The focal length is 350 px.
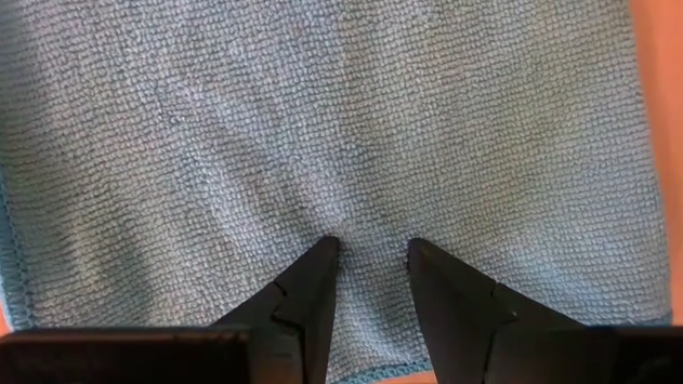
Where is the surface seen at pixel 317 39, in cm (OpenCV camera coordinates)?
(-0.6, -4.0, 9.2)

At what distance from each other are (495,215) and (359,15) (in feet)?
0.214

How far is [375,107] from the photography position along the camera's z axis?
0.090m

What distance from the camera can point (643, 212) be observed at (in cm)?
10.0

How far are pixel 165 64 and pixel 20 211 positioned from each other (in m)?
0.057

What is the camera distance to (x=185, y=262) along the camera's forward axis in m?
0.099

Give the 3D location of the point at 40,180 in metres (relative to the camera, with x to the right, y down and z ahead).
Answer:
(-0.081, -0.003, 0.095)

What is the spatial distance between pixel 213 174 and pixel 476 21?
82mm

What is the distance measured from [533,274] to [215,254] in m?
0.091

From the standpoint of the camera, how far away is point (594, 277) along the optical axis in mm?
102

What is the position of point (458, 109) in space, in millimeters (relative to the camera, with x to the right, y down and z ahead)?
(31, -22, 93)

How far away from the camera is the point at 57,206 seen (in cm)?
9.6

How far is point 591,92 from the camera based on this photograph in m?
0.095

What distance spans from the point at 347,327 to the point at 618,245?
0.273ft

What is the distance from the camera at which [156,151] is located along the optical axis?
0.094 m

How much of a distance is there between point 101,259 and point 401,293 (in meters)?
0.085

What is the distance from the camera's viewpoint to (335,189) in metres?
0.093

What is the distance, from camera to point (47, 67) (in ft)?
0.297
